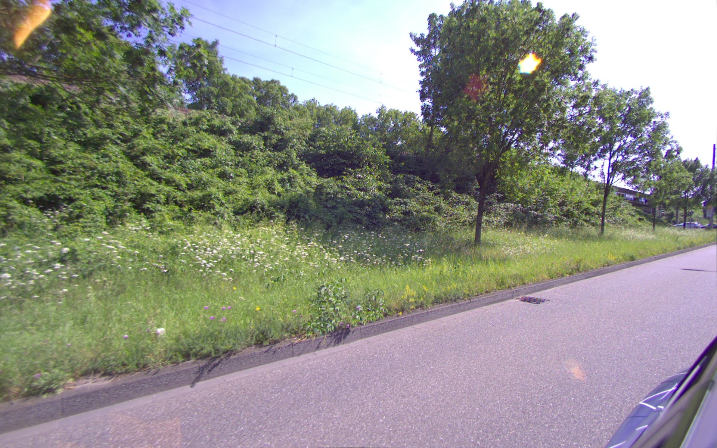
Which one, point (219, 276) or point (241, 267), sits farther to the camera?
point (241, 267)

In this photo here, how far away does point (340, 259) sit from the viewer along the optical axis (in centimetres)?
865

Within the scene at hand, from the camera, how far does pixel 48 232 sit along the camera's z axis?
8113 mm

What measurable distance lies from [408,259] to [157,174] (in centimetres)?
774

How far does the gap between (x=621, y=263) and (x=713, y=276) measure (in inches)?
84.3

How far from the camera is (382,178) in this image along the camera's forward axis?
1782cm

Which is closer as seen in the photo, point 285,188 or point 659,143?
point 285,188

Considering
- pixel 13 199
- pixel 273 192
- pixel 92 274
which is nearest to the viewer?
pixel 92 274

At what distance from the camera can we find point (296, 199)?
11.7m

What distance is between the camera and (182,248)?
6.96m

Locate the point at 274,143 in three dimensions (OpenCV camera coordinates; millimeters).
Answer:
(-3674, -3379, 17130)

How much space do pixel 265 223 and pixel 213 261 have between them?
2625 millimetres

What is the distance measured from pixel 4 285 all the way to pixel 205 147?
9.80 metres

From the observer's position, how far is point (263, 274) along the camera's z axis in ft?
22.7

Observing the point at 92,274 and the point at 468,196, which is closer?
the point at 92,274

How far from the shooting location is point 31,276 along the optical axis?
5.53 metres

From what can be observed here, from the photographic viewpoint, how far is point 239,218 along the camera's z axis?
10.3m

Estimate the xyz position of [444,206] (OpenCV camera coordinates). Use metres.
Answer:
(4.35, -0.60, 17.72)

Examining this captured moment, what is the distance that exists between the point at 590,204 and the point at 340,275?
1034 inches

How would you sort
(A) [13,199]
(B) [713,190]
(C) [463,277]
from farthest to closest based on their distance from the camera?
(B) [713,190], (A) [13,199], (C) [463,277]

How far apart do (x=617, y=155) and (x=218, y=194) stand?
25.1 m

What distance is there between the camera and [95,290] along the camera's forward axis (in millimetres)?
5566

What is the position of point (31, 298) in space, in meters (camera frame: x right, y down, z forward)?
(-4.19, 0.99, 4.82)
